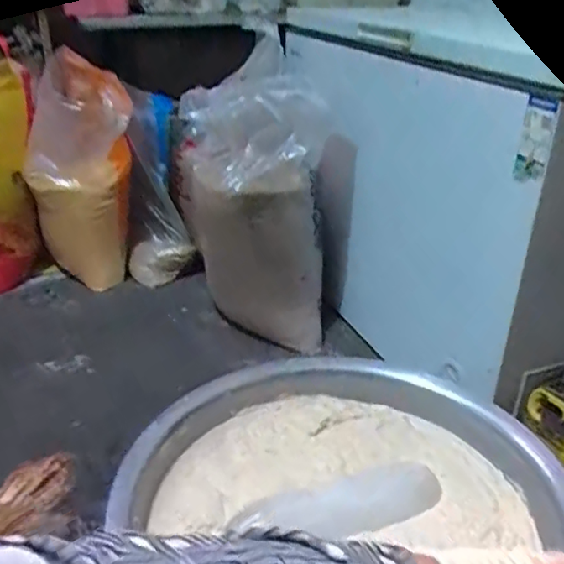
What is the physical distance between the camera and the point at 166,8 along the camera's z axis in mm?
1754

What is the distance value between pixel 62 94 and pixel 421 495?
1.233 meters

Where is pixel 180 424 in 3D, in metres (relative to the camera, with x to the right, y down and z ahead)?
(-0.143, 0.199, 0.842)

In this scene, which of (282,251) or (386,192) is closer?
(282,251)

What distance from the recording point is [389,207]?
1691 mm

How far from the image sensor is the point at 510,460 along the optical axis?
0.844 m

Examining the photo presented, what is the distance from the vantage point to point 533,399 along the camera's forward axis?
1188mm

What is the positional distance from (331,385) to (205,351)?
0.822 metres

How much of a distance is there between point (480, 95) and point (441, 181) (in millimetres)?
249

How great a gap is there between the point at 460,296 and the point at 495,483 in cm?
110.6

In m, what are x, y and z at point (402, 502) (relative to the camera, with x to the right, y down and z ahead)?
(0.154, 0.282, 0.773)

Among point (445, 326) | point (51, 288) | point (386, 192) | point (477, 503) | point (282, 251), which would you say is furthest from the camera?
point (51, 288)

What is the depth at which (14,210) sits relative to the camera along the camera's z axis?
170.7 cm

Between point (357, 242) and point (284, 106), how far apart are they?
18.58 inches

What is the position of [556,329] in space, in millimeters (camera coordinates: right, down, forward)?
(544, 94, 1193)

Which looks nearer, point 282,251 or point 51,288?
point 282,251

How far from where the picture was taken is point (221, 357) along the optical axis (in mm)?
1717

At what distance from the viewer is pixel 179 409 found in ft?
2.854

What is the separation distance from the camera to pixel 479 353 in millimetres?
1850

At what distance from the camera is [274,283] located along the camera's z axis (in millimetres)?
1569

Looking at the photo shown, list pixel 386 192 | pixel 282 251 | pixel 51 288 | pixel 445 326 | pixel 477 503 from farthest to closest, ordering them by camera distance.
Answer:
pixel 51 288, pixel 445 326, pixel 386 192, pixel 282 251, pixel 477 503

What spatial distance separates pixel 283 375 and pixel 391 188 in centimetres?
89.0

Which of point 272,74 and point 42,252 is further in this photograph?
point 42,252
